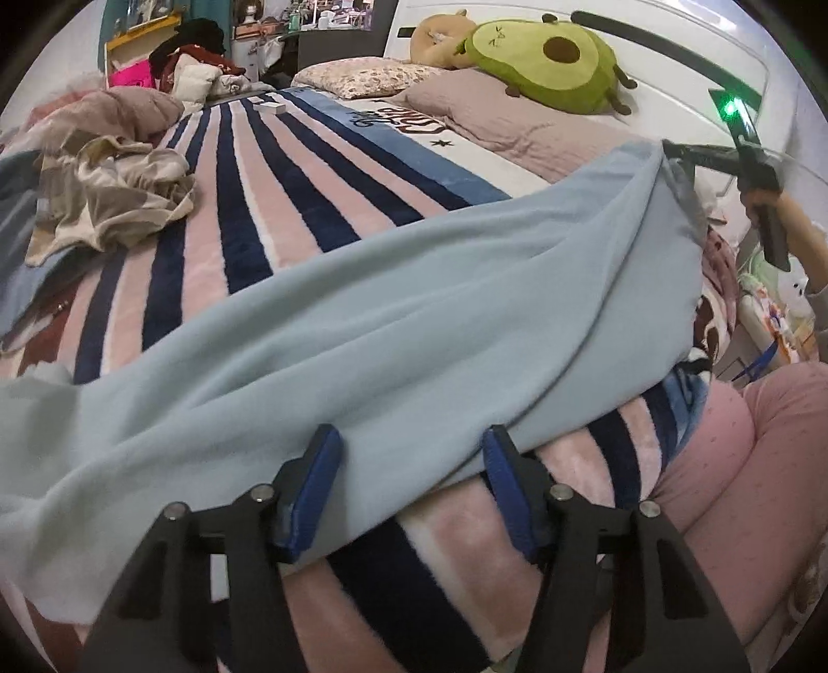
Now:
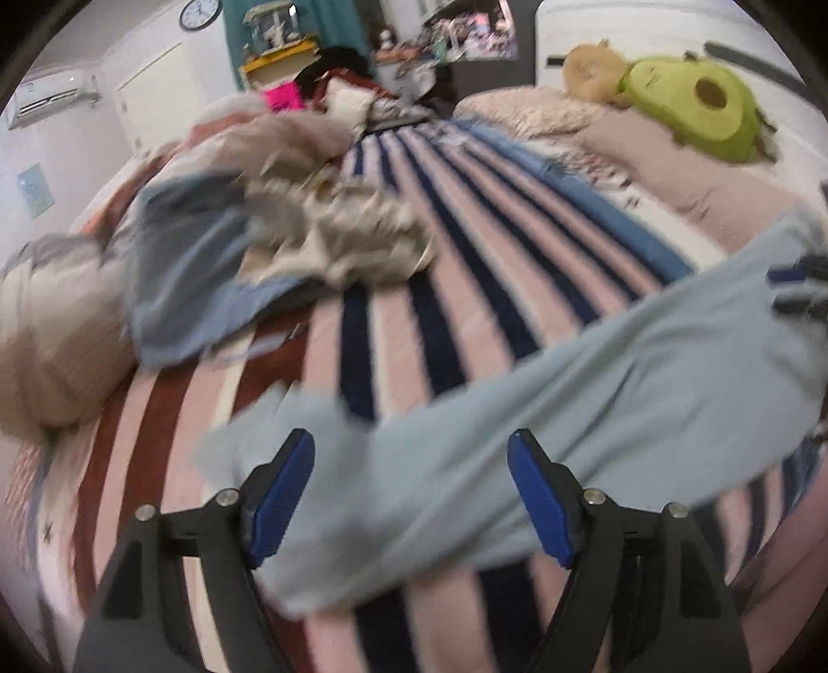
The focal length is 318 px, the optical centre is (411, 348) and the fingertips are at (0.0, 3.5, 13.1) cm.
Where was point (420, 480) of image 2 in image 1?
[106, 439]
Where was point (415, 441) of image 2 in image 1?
[113, 397]
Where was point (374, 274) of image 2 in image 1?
[127, 230]
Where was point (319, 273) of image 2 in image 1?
[84, 238]
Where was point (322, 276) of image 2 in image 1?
[87, 242]
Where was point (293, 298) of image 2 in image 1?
[70, 273]
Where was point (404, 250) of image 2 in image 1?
[160, 200]
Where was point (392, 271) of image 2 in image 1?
[143, 223]
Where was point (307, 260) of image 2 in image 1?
[79, 229]
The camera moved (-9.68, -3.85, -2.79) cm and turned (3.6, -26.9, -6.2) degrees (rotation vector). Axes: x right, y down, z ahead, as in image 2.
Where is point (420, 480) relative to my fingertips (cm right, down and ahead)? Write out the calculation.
Same point in image 1: (106, 439)
Lens distortion: too large to triangulate
Depth by eye ≈ 17.7 cm
Right of the camera ≈ 0.6 cm
Down from the camera ≈ 7.8 cm
From the fingertips = (right, down, depth) − fingertips = (0.6, 7.8, 17.7) − (0.0, 3.5, 13.1) = (0.6, 4.3, 4.6) cm
If I closed now, would that point be between the fingertips? no
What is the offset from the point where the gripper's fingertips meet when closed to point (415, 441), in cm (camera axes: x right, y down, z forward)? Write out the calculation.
Same point in image 1: (113, 397)
Lens distortion: too large to triangulate
Depth by eye ≈ 19.9 cm
Right of the camera ≈ 0.3 cm
Down from the camera ≈ 6.0 cm
From the fingertips = (right, down, depth) − fingertips = (0.3, 6.0, 19.9) − (0.0, 3.5, 13.1) = (0.3, 2.5, 6.8) cm
If I closed now, would that point be between the fingertips? no
